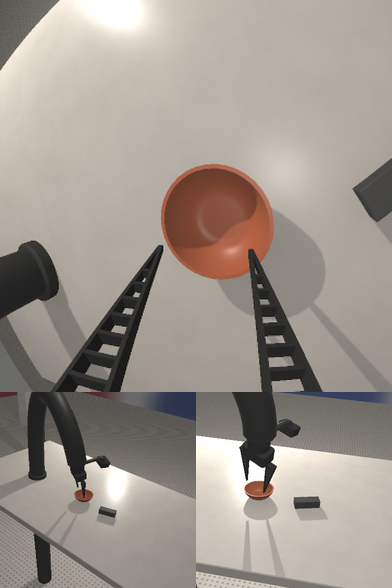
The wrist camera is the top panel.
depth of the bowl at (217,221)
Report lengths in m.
0.201 metres
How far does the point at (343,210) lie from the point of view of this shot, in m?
0.166 metres
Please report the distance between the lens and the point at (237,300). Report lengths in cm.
20.8 centimetres
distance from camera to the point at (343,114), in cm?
15.7 centimetres
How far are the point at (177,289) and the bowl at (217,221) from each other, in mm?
82 millimetres
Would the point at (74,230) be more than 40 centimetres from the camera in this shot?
nope
